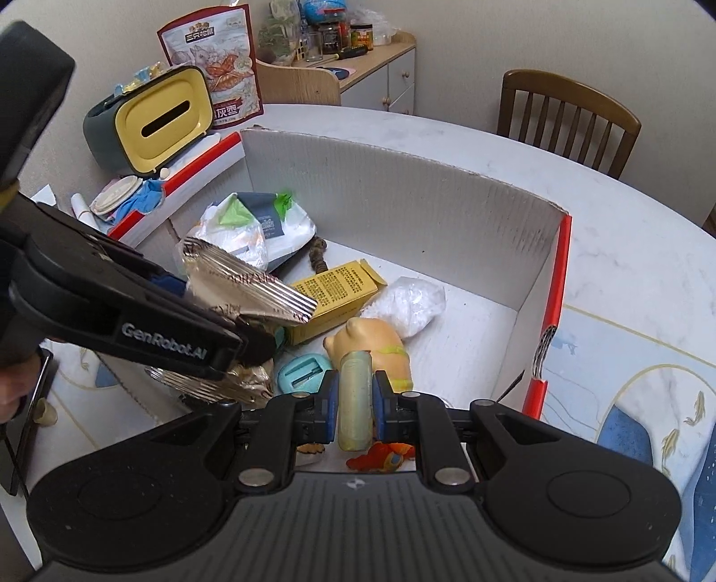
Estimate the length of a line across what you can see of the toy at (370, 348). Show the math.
True span ~ 4.8 cm
Opposite edges: (334, 334), (409, 364)
Apparent span = sqrt((409 - 334)**2 + (364 - 334)**2) = 81 px
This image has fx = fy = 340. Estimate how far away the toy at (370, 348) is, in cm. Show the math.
Depth = focal length * true span / apparent span = 340 * 4.8 / 81 = 20.1 cm
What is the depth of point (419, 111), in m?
1.031
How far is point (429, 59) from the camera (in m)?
0.859
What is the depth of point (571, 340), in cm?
23.5
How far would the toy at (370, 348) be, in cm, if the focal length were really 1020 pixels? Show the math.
Depth = focal length * true span / apparent span = 1020 * 4.8 / 81 = 60.4 cm
